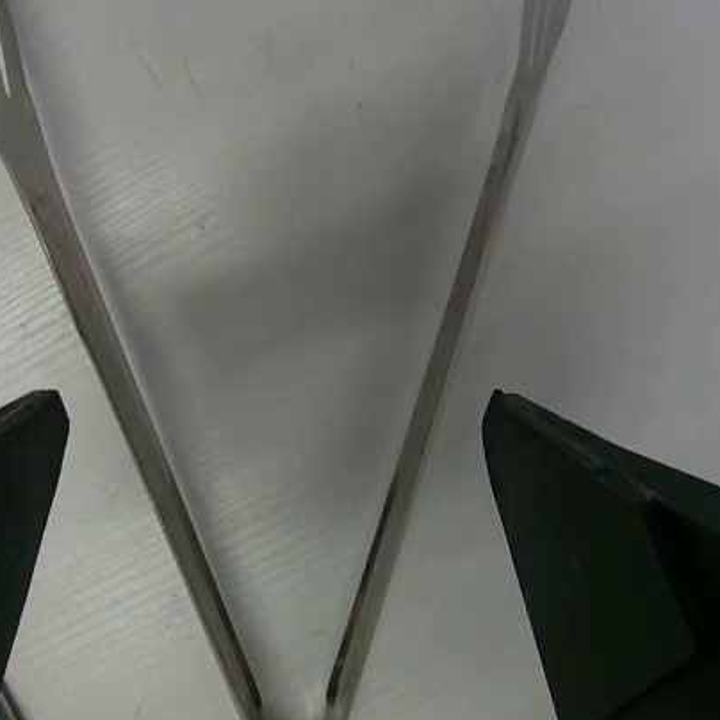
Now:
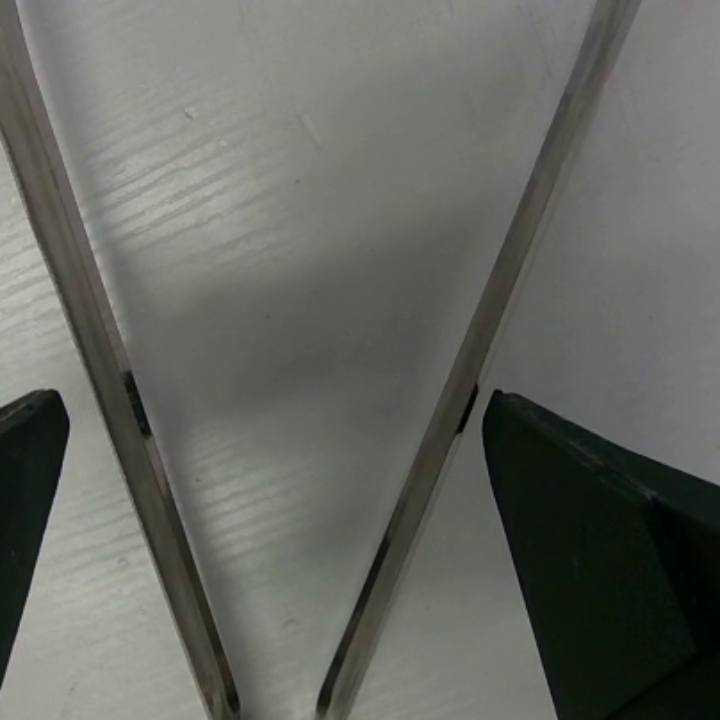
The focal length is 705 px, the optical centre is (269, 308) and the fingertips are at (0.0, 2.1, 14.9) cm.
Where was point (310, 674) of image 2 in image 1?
[319, 668]
